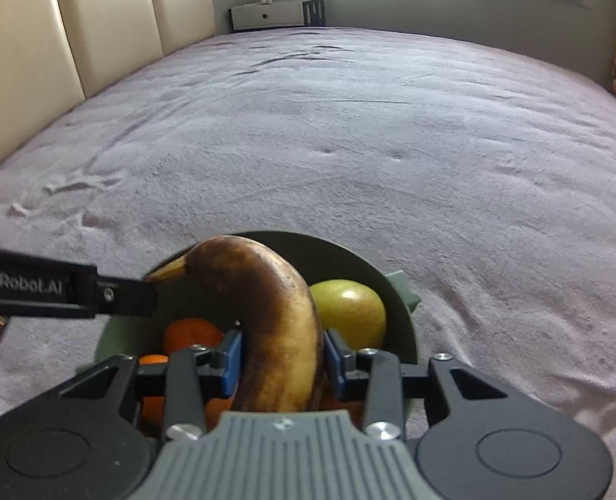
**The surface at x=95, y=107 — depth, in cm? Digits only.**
83.1

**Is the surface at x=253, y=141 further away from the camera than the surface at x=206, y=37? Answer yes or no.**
no

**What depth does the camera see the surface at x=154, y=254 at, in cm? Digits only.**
34.8

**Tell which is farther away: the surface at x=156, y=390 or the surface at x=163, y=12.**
surface at x=163, y=12

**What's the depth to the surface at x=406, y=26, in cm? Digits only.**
173.9

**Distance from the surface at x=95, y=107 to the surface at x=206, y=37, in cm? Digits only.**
91.5

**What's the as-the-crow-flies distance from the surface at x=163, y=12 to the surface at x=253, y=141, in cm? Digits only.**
117.5

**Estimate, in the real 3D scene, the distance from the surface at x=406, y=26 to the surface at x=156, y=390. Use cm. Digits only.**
230.6

